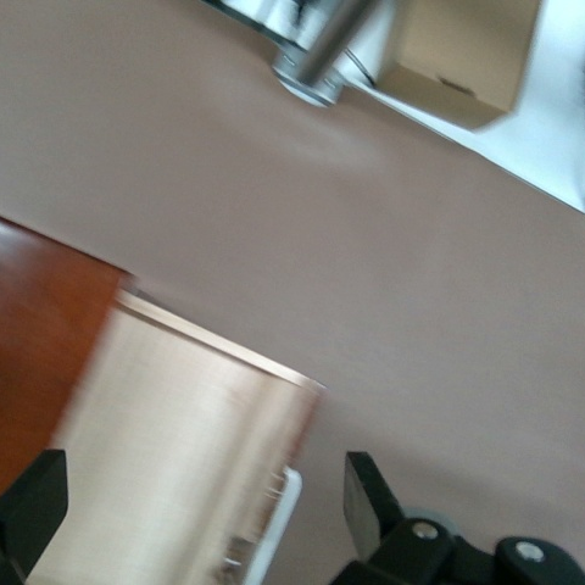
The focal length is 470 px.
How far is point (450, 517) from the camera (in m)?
0.603
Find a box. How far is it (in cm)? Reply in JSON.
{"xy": [455, 57], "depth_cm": 55.5}
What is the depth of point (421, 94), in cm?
58.4
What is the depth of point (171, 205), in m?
0.548
